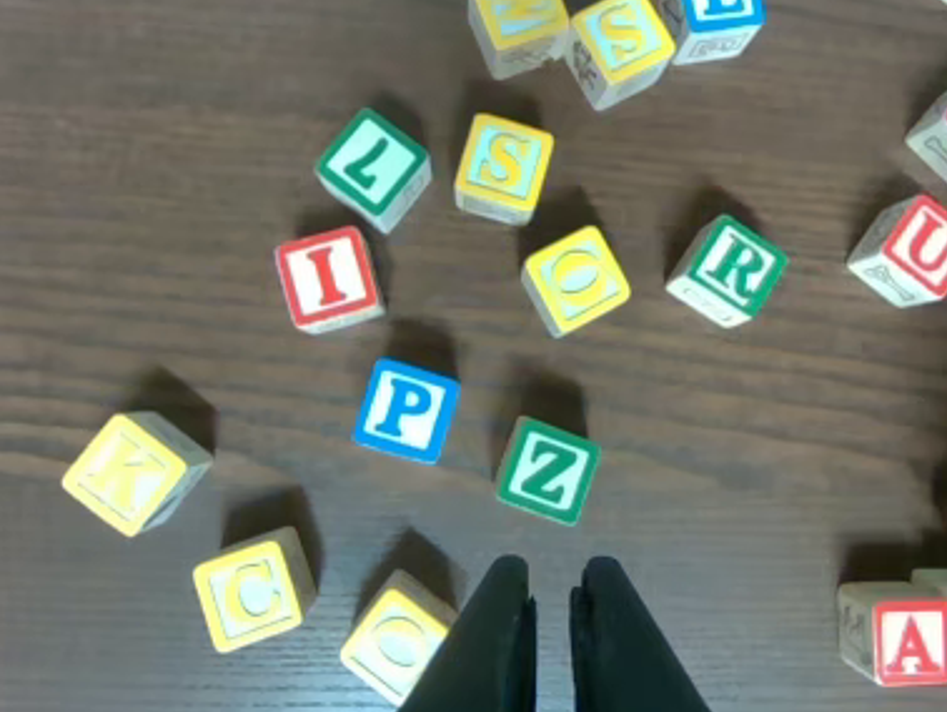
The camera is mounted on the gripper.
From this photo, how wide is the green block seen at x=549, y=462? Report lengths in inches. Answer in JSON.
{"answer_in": 1.2}
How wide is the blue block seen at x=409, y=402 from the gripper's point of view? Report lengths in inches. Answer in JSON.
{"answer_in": 1.2}
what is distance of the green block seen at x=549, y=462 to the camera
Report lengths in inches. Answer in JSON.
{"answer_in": 11.2}
